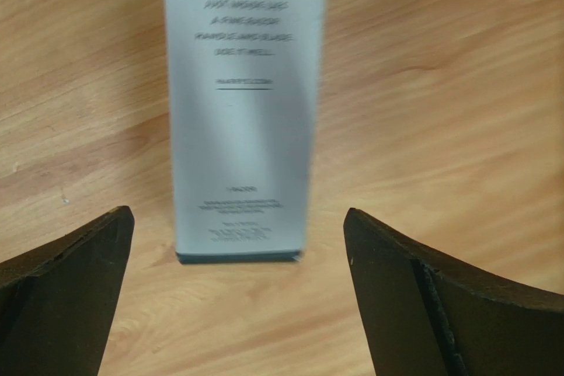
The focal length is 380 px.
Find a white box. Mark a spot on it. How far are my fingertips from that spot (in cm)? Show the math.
Where the fingertips would meet: at (238, 217), depth ~ 14.9 cm
White box: at (244, 0), depth ~ 13.0 cm
Forward = object depth - fingertip depth = 13.0 - 14.9 = -1.9 cm
Right of the fingertips ~ 0.2 cm
Down from the fingertips ~ -7.7 cm
Straight-line distance = sqrt(forward**2 + right**2 + down**2) = sqrt((-1.9)**2 + 0.2**2 + (-7.7)**2) = 7.9 cm
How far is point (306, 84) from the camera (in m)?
0.142
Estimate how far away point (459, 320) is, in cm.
7.2
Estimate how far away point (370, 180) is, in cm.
19.8
